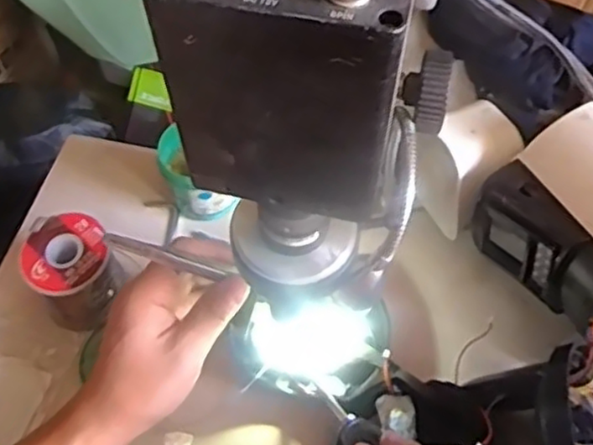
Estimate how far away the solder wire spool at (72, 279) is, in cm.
49.6
